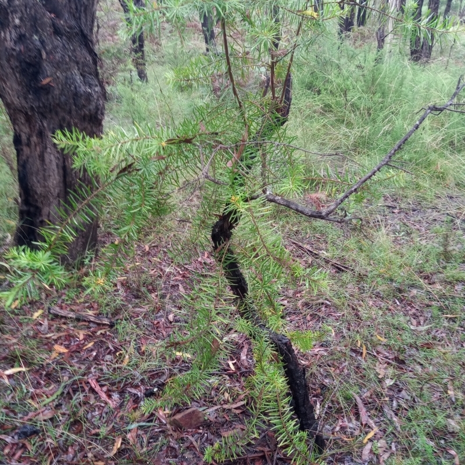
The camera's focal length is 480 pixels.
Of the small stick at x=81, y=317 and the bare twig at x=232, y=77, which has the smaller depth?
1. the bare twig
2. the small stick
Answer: 1
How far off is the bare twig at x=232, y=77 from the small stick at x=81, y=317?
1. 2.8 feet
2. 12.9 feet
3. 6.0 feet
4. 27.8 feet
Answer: 3
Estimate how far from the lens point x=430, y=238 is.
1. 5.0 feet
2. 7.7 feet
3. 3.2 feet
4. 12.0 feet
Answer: 4
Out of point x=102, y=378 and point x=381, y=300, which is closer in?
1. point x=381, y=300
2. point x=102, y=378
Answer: 2
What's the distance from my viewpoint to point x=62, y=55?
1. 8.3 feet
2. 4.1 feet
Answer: 1
